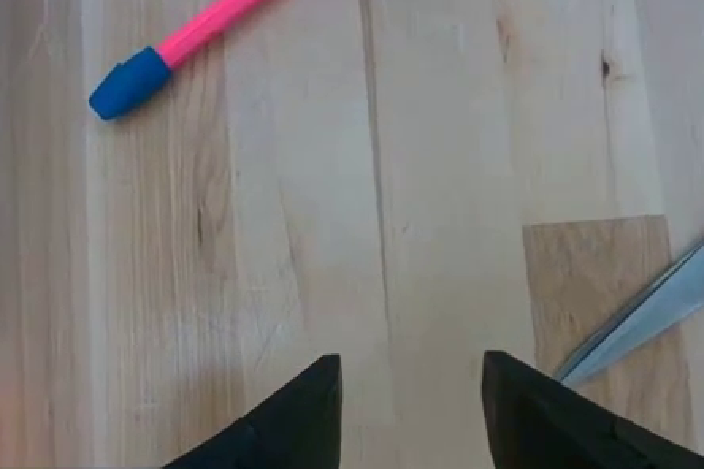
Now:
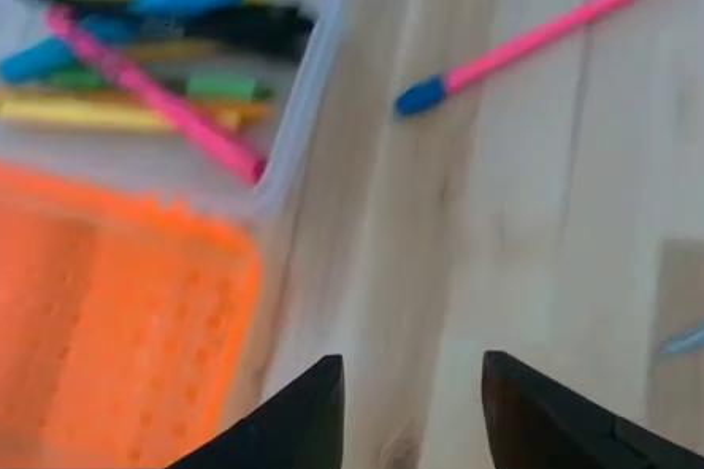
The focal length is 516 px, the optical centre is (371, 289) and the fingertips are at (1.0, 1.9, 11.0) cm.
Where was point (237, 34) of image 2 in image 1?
out of view
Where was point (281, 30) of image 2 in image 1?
out of view
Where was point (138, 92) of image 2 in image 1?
out of view
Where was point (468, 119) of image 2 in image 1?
[213, 103]
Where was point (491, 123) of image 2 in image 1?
[248, 103]
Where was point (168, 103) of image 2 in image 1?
out of view
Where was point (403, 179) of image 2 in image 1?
[134, 214]
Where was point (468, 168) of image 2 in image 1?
[230, 178]
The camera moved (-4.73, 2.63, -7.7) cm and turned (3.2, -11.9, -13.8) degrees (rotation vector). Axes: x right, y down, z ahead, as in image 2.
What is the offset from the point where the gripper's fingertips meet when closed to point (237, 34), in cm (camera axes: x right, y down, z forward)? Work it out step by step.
Same point in image 1: out of view, so can't triangulate
Depth by eye ~ 25.4 cm
Right of the camera ~ -6.7 cm
Down from the camera ~ -12.7 cm
From the fingertips = (right, down, depth) - fingertips = (-6.7, -12.7, 25.4) - (1.0, 1.9, 11.0) = (-7.7, -14.6, 14.4) cm
Would closing now pinch that exact spot? no
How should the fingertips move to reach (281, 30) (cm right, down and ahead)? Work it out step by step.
Same point in image 1: out of view, so can't triangulate
Depth by eye ~ 25.3 cm
Right of the camera = (x - centre x) * depth / focal length = (281 - 371) * 25.3 / 516 = -4.4 cm
Down from the camera = (y - centre y) * depth / focal length = (30 - 289) * 25.3 / 516 = -12.7 cm
From the fingertips = (right, down, depth) - fingertips = (-4.4, -12.7, 25.3) - (1.0, 1.9, 11.0) = (-5.4, -14.6, 14.3) cm
Would closing now pinch that exact spot? no
